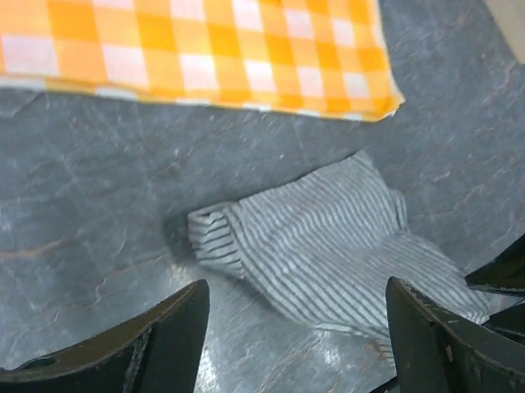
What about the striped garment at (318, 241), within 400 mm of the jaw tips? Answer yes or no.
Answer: yes
